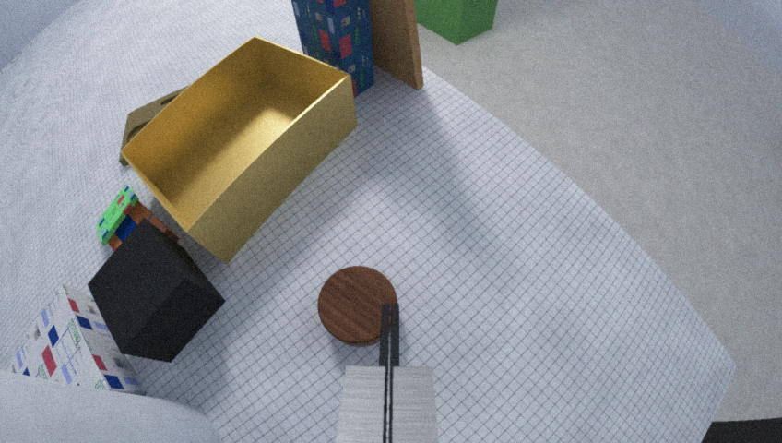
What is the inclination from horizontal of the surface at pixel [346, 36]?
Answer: 90°
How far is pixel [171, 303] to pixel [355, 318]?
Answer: 14.4 cm
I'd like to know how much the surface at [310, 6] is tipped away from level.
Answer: 90°
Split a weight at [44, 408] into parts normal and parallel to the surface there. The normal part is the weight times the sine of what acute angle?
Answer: 1°
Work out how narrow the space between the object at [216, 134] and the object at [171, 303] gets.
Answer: 2.0 cm
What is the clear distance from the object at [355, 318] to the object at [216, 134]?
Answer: 9.7 cm
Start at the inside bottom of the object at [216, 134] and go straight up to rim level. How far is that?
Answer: 7.4 cm
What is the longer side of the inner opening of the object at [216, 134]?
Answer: 19.7 cm
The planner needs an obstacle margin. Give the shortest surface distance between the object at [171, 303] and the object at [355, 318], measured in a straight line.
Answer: 9.4 cm
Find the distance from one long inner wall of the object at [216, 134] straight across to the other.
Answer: 14.7 cm
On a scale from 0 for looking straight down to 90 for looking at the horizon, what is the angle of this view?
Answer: 26°
